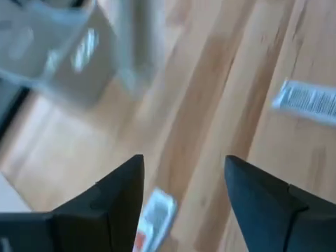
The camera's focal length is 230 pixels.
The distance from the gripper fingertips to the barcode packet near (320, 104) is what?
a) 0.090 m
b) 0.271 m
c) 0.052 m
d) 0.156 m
d) 0.156 m
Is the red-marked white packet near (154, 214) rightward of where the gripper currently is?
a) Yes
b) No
b) No
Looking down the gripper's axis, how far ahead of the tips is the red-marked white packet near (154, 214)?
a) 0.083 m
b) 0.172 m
a) 0.083 m
